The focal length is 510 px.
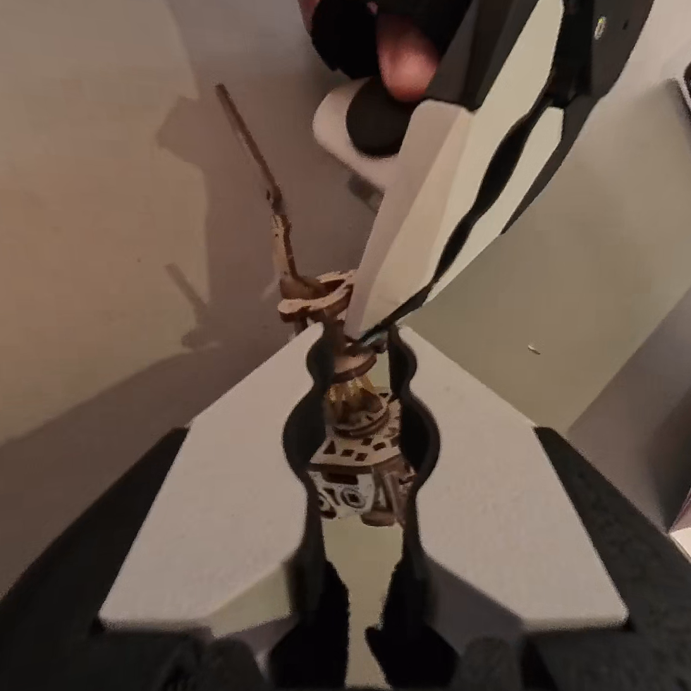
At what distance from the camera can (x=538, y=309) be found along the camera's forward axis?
258 mm

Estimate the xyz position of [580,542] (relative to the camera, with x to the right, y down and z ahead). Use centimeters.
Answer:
(3.4, 2.9, 7.0)

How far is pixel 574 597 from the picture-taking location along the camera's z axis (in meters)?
0.062

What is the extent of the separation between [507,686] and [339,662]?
157 millimetres

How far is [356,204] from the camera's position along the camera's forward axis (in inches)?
9.14

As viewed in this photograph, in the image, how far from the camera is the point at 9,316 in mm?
175

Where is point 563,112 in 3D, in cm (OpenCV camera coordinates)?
(7.2, -7.5, 17.0)

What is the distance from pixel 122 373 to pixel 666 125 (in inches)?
13.80

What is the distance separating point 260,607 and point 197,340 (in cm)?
14.0

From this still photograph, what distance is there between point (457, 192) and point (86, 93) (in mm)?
150

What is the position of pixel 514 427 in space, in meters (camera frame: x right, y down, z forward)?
(0.032, 0.016, 0.093)

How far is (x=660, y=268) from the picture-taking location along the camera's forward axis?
0.298 metres

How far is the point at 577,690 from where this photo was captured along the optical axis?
0.172 feet

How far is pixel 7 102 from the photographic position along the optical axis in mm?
190

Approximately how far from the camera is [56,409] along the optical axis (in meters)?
0.173

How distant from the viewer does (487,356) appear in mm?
240
